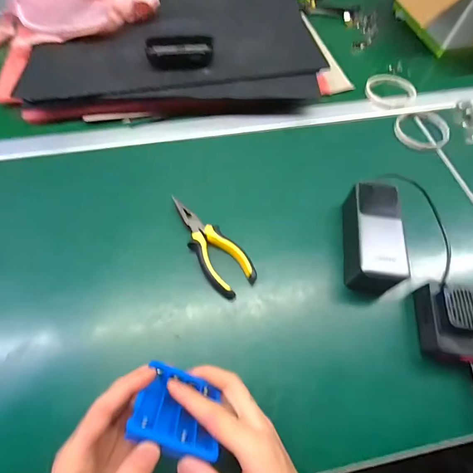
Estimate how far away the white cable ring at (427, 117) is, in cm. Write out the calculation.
Opposite edges: (393, 131), (449, 131)
Real size ~ 9.2 cm
Apparent size = 449 - 393 = 56 px
Focal length ~ 280 px
Distance = focal length * real size / apparent size = 280 * 9.2 / 56 = 46.0 cm
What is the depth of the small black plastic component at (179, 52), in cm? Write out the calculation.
Opposite edges: (145, 54), (213, 51)
Real size ~ 11.1 cm
Apparent size = sqrt((213 - 145)**2 + (54 - 51)**2) = 68 px
Distance = focal length * real size / apparent size = 280 * 11.1 / 68 = 45.7 cm
